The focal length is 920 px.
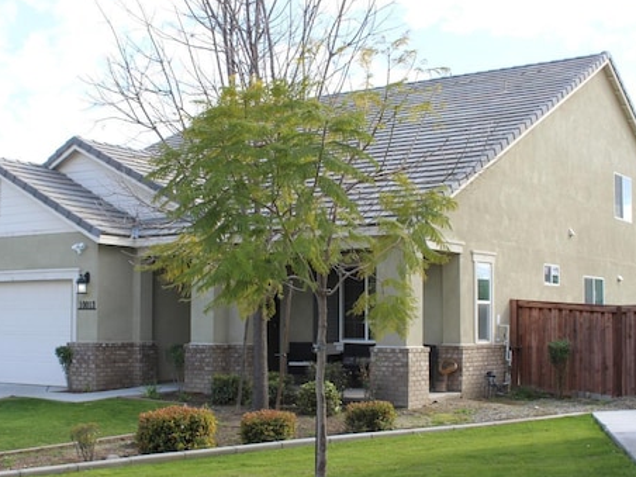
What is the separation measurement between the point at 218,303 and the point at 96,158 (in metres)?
13.0

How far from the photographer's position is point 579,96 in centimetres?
2371

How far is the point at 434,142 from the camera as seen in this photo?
784 inches

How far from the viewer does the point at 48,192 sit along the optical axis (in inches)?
815

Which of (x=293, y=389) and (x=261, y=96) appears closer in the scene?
(x=261, y=96)

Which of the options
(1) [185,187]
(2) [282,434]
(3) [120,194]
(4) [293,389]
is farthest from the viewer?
(3) [120,194]

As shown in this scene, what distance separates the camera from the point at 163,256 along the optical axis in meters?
14.9

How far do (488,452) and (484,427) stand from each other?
3490mm

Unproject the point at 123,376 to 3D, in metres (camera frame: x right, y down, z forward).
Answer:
(-4.29, 3.04, 20.08)

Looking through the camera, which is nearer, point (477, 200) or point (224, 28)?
point (224, 28)

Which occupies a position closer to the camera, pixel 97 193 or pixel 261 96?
pixel 261 96

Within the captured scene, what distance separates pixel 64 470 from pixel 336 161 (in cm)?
566

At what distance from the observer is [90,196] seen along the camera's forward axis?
21.8 m

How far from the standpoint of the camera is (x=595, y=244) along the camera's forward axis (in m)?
24.4

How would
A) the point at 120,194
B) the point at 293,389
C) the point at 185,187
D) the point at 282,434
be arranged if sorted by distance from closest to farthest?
the point at 185,187 < the point at 282,434 < the point at 293,389 < the point at 120,194

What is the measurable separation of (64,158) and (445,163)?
970cm

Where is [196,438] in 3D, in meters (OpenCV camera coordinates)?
(-1.76, 2.88, 13.15)

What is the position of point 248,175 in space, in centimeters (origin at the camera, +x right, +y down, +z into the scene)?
(-72, -65, 942)

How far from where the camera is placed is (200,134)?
9742 mm

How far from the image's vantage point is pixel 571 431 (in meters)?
12.8

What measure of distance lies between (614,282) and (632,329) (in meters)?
7.09

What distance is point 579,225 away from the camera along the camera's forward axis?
23.6m

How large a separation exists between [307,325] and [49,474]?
977 centimetres
